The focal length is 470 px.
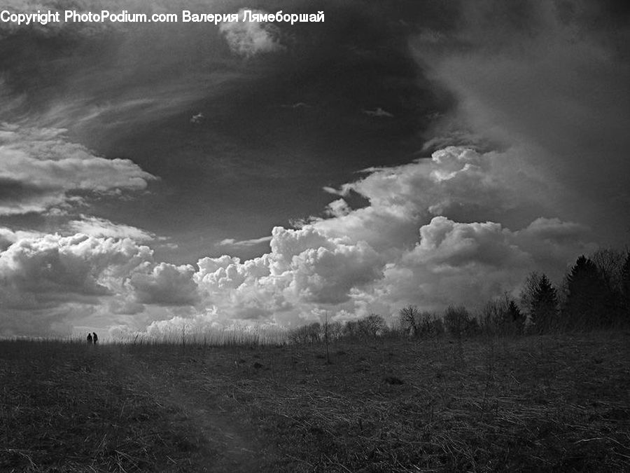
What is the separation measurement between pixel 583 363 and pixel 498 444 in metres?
10.1

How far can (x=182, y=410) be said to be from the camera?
13.2 m

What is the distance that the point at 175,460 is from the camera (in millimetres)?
9703

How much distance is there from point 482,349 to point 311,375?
8.50 meters

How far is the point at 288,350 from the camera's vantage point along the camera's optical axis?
26516 mm

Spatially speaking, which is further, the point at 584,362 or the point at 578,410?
the point at 584,362

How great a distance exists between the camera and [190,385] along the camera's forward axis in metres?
17.1

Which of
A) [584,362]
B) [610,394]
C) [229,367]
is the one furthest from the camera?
[229,367]

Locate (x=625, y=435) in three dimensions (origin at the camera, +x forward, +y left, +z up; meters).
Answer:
(9.84, -6.46, -4.14)

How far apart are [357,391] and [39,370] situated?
1253 centimetres

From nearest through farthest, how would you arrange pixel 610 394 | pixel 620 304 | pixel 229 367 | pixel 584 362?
pixel 610 394 → pixel 584 362 → pixel 229 367 → pixel 620 304

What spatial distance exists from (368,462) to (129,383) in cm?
1033

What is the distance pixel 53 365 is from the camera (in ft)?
66.0

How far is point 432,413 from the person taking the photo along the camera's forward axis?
11.7 metres

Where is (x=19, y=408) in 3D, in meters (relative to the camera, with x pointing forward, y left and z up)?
(12.18, 7.62, -4.42)

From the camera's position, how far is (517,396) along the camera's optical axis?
44.5 feet

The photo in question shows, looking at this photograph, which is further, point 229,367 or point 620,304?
point 620,304

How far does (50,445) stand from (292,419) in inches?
214

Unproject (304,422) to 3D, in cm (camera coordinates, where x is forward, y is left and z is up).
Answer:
(1170, 25, -461)

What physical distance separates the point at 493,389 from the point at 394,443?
6.06m

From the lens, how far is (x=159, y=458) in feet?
32.0

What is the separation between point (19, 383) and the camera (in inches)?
604

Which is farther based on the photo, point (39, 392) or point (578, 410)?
point (39, 392)
